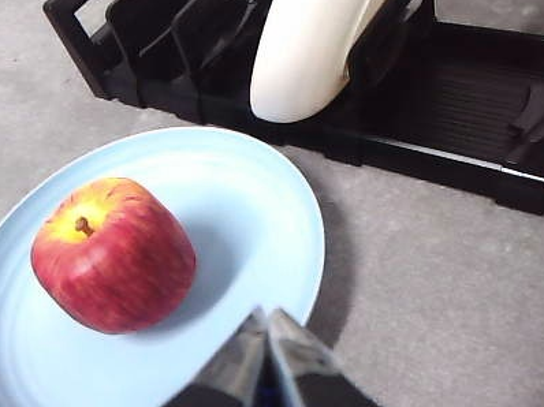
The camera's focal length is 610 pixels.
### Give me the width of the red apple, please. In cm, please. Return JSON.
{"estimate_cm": 7.2}

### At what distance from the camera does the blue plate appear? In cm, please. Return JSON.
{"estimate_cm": 30.8}

